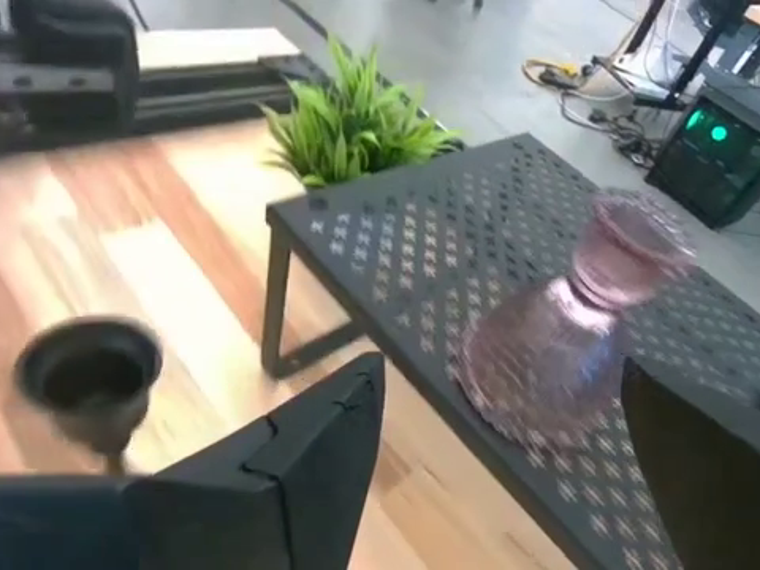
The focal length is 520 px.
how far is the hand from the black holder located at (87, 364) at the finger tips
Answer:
11.6 cm
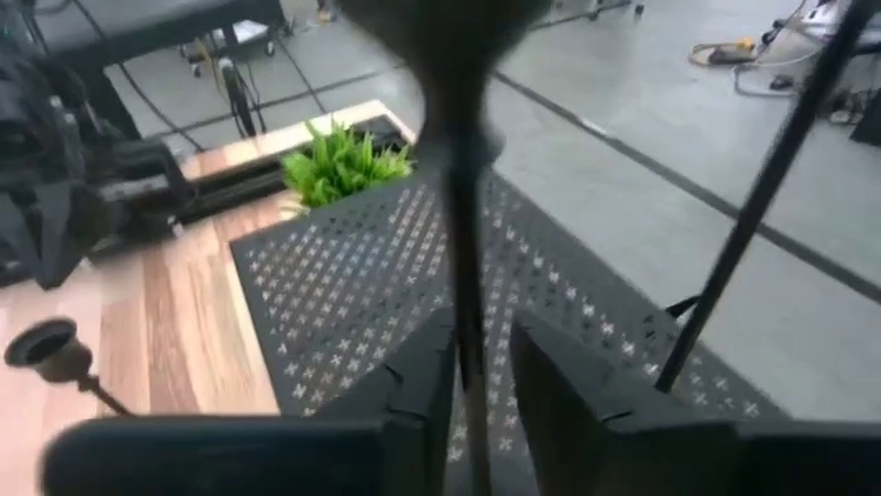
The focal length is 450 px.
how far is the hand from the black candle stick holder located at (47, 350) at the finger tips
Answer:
26.2 cm
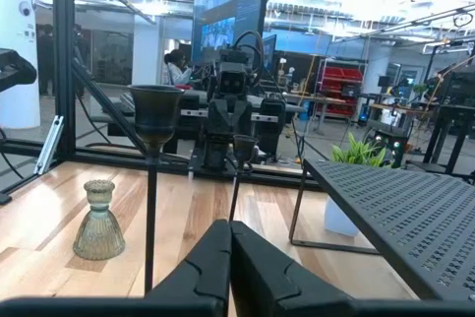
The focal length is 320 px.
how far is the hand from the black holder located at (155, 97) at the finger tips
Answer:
9.9 cm
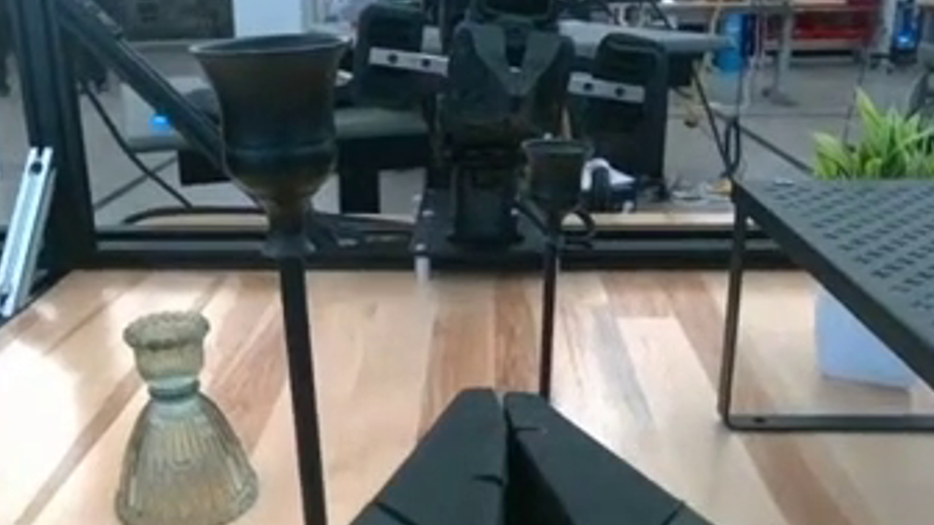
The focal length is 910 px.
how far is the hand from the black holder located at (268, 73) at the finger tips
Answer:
9.9 cm
